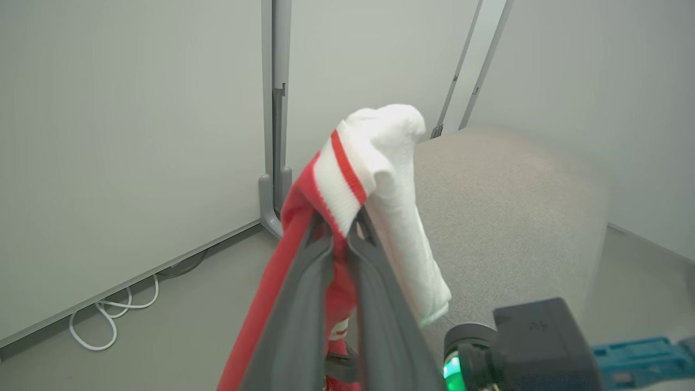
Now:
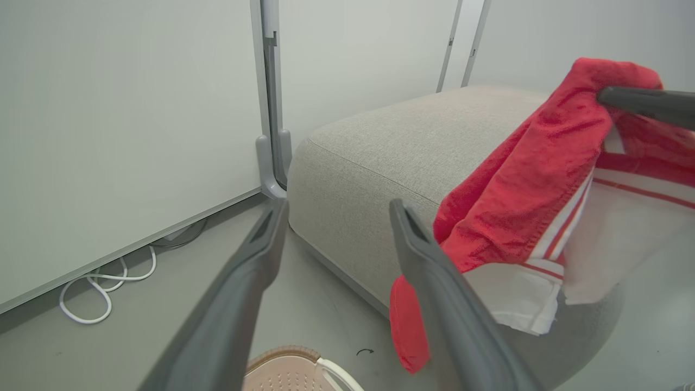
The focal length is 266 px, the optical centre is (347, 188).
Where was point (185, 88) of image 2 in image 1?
[196, 139]
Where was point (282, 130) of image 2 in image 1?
[284, 168]
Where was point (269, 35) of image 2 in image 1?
[278, 86]
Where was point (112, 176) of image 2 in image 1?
[125, 219]
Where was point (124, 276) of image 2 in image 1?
[128, 303]
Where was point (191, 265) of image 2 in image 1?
[191, 295]
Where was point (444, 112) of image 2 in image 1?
[435, 176]
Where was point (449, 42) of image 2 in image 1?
[454, 78]
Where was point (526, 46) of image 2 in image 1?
[527, 92]
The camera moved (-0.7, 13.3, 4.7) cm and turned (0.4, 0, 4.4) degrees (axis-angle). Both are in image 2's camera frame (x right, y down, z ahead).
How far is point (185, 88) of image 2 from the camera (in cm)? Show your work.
Match in image 1: (196, 139)
Lens distortion: small
Corrected for the turn = (196, 139) rotated by (-0.4, 0, -4.4) degrees = (193, 153)
Parallax in y = 153 - 88 = 65 px
Pixels from centre = 153 - 188 = -35 px
Depth = (focal length * move down - pixels from centre * move ahead) / parallax = (266 * 13.3 - (-35) * 4.7) / 65 = (3537.8 - (-164.5)) / 65 = 3702.3 / 65 = 57.0 cm
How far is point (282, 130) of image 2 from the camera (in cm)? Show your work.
Match in image 1: (284, 168)
Lens distortion: small
Corrected for the turn = (284, 168) rotated by (-0.4, 0, -4.4) degrees = (283, 175)
Parallax in y = 175 - 130 = 45 px
Pixels from centre = 175 - 188 = -13 px
Depth = (focal length * move down - pixels from centre * move ahead) / parallax = (266 * 13.3 - (-13) * 4.7) / 45 = (3537.8 - (-61.1)) / 45 = 3598.9 / 45 = 80.0 cm
